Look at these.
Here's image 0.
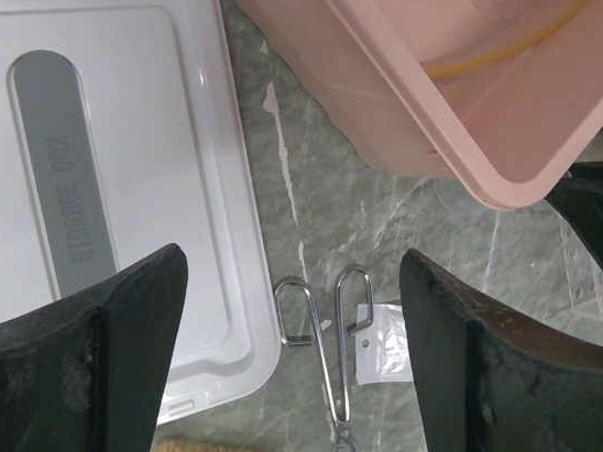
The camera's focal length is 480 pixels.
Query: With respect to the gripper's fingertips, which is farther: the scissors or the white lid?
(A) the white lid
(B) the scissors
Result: B
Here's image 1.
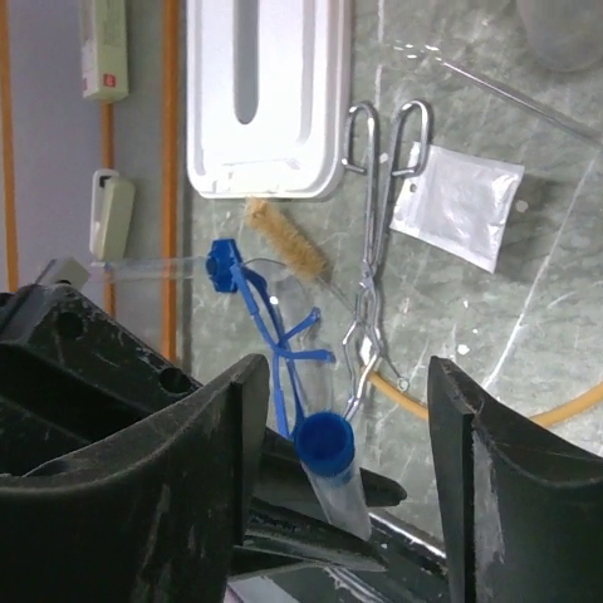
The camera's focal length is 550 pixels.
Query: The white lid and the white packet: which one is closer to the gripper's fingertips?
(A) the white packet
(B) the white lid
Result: A
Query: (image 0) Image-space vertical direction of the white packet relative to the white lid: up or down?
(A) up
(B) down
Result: B
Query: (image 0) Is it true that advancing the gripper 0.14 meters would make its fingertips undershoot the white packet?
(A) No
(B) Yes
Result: A
